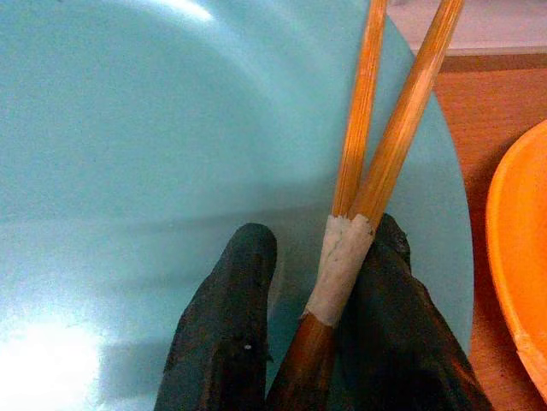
**Question:** What's the spatial distance between pixel x=361, y=349 and pixel x=161, y=326 in inches?
**Answer:** 2.0

**Question:** How much farther than pixel x=416, y=361 is pixel x=161, y=326 from the camera in inches?
**Answer:** 1.3

**Question:** Pixel x=274, y=242 and pixel x=244, y=335: which of them is farther from the lens?
**Answer:** pixel x=274, y=242

**Question:** In this picture, how far from the camera is pixel x=328, y=135 in inches?
**Answer:** 4.3

**Question:** What depth does the camera see pixel x=338, y=390 at in inches?
**Answer:** 2.9

**Question:** Roughly how far is pixel x=328, y=135 from pixel x=416, y=361 in the actual scene in inches?
**Answer:** 2.8

**Question:** What's the distance between pixel x=244, y=335 and pixel x=274, y=242 in inches?
**Answer:** 1.3

**Question:** From this vantage point, how far off is pixel x=361, y=349 in inches?
**Answer:** 2.7

